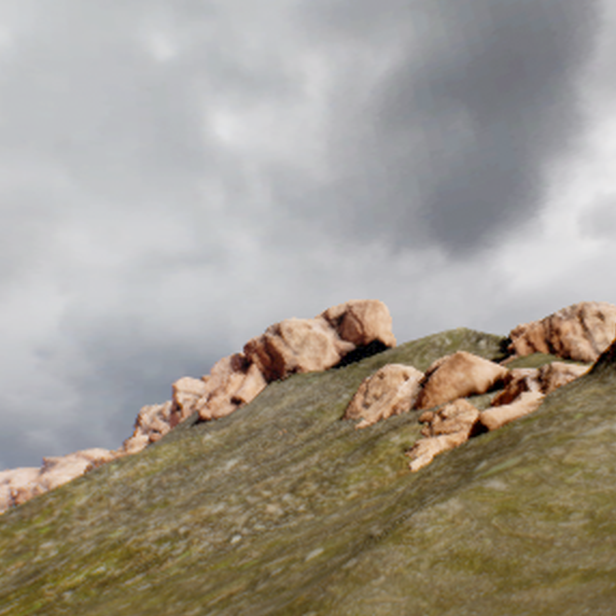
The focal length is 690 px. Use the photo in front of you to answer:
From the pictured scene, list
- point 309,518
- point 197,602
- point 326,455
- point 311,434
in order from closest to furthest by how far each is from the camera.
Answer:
point 197,602, point 309,518, point 326,455, point 311,434

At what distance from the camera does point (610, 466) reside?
65.6ft

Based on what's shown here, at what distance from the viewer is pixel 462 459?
97.9ft

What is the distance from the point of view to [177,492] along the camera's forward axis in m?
76.1

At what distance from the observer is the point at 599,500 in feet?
57.4

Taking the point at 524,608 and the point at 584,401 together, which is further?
the point at 584,401

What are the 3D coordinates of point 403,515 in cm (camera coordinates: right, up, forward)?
(372, -765, 2589)

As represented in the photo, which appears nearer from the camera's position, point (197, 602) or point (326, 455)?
point (197, 602)

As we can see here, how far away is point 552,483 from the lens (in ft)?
64.4

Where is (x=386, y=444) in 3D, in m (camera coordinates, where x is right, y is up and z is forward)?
(6.79, -11.11, 56.89)

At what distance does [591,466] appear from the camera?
803 inches

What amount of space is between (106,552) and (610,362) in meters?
38.2

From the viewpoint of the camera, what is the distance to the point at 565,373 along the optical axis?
53.7 m

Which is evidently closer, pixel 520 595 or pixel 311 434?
pixel 520 595

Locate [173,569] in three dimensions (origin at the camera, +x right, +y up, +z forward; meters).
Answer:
(-7.50, -15.31, 43.55)

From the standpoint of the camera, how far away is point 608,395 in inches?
1154

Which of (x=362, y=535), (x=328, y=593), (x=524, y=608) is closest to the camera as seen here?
(x=524, y=608)

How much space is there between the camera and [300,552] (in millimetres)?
30408

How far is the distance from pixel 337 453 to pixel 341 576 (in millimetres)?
44848

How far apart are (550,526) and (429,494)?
11.0 metres

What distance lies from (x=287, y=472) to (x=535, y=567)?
48163mm

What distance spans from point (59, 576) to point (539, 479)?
4064cm

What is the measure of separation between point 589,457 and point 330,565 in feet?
30.2
